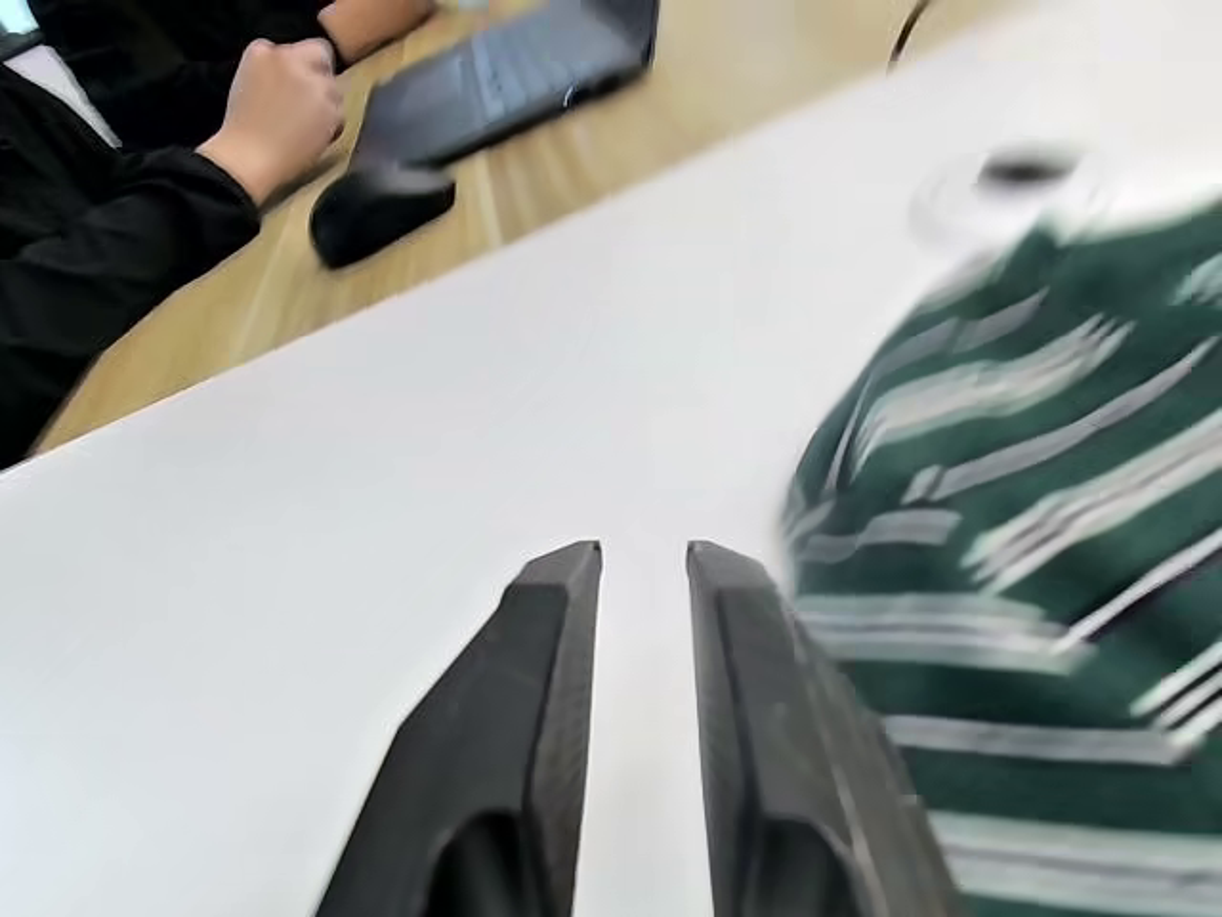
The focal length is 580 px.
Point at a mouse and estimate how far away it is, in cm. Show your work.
Position in the image: (384, 209)
Edge pixels: (311, 241), (435, 170)
Span in pixels = sqrt((435 - 311)**2 + (241 - 170)**2) = 143 px
Actual span ~ 8.9 cm
Distance from the camera = focal length * actual span / span in pixels = 580 * 8.9 / 143 = 36.1 cm
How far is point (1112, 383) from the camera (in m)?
0.139
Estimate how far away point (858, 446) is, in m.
0.144
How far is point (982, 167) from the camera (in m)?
0.222
